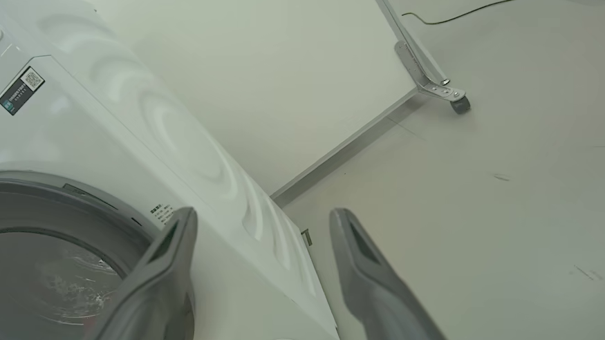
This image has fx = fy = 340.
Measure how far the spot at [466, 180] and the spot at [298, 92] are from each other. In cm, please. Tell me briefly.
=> The real-world distance between the spot at [466, 180] and the spot at [298, 92] is approximately 46.1 centimetres.
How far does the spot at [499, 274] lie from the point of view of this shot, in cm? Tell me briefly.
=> The range from the camera to the spot at [499, 274] is 55.4 centimetres.
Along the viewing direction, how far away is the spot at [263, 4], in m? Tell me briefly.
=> The depth of the spot at [263, 4] is 0.845 metres.
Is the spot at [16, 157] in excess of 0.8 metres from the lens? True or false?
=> false
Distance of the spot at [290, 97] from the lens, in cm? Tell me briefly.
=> The spot at [290, 97] lies at roughly 95.3 centimetres from the camera.
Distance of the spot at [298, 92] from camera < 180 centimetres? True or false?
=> true
